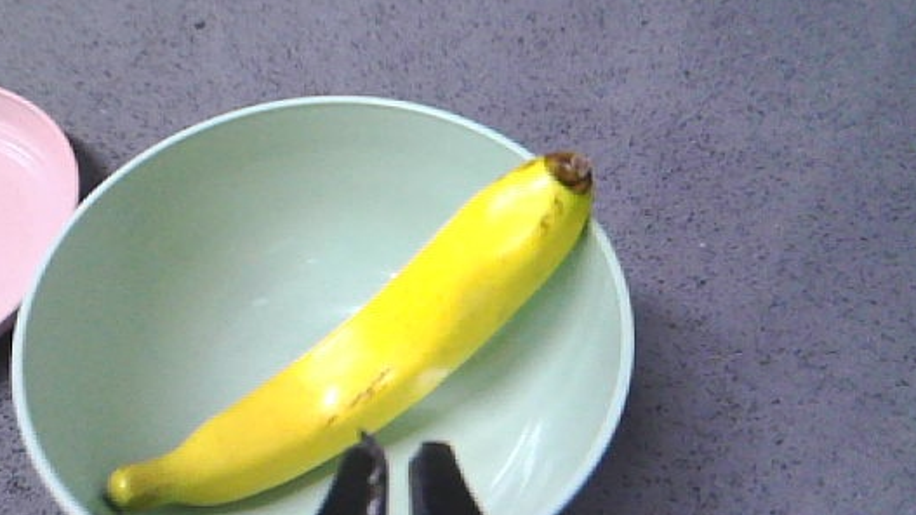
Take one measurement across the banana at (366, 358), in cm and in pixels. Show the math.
Physical size ≈ 17.3 cm
Opposite edges: (180, 501), (591, 187)
Apparent size = √((591 − 180)² + (501 − 187)²) = 517 px
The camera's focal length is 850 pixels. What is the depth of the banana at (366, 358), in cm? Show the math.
Distance = focal length × physical size ÷ apparent size = 850 × 17.3 ÷ 517 = 28.4 cm
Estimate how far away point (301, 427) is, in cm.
30.3
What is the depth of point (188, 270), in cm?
34.5
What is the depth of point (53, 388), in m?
0.27
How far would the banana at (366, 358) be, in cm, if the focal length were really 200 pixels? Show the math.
Distance = focal length × physical size ÷ apparent size = 200 × 17.3 ÷ 517 = 6.7 cm
